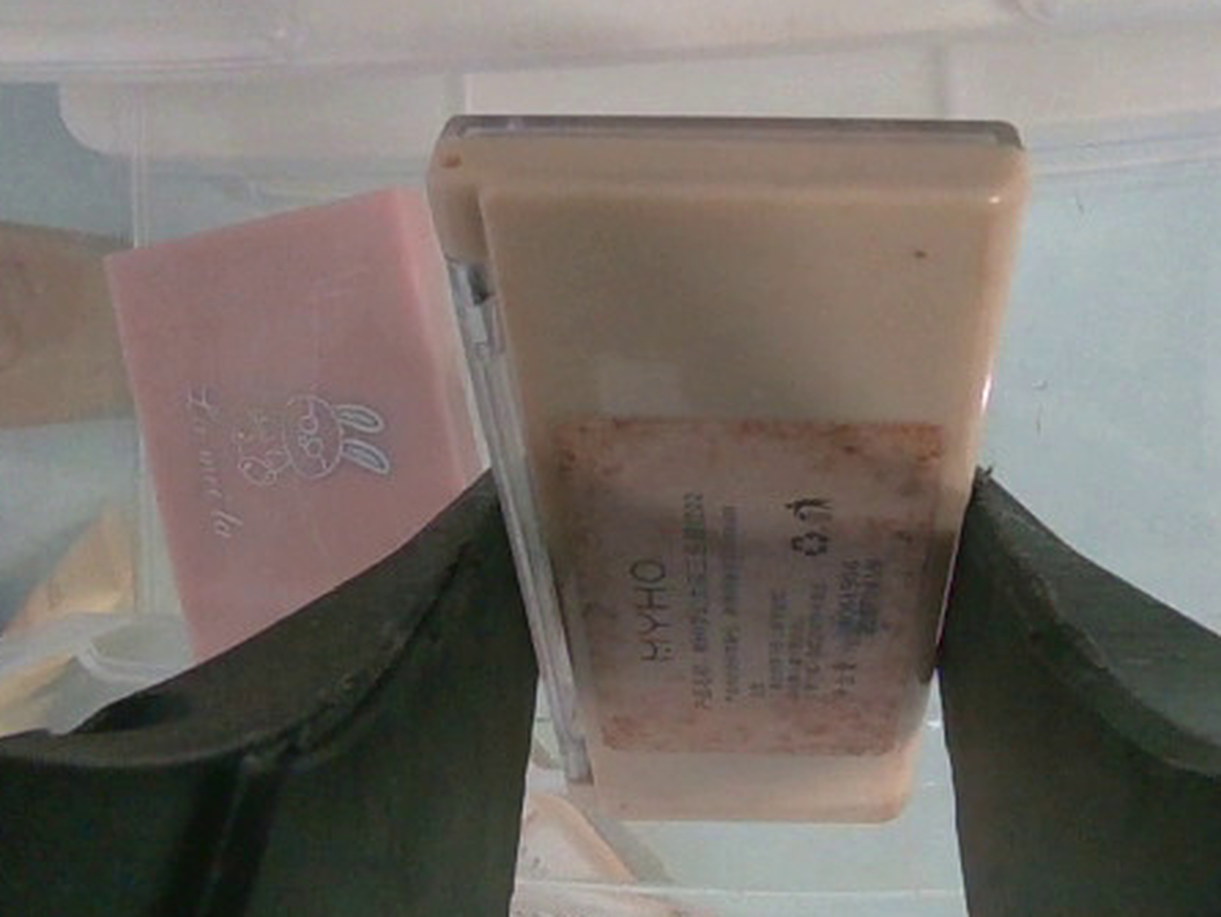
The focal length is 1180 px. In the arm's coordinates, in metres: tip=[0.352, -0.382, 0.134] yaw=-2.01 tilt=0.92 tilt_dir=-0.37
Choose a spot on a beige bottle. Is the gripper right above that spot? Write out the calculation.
Beige bottle: pixel (726, 275)
Where the gripper would land: (740, 481)
Error right in the image ≈ 0.004 m
Error up in the image ≈ 0.022 m
Image right, in the arm's axes = (cos(yaw), sin(yaw)) = (cos(-2.01), sin(-2.01)) = (-0.425, -0.905)
Image up, in the arm's axes = (-sin(yaw), cos(yaw)) = (0.905, -0.425)
Move = error right × image right + error up × image up = 0.004 × (-0.425, -0.905) + 0.022 × (0.905, -0.425) = (0.018, -0.013) m
Target = tip + move = (0.352, -0.382) + (0.018, -0.013) = (0.370, -0.395) m
Distance to move = √(0.018² + (-0.013)²) = 0.022 m
Lined up (within 0.02 m)? 0.022 ≥ 0.02, so no
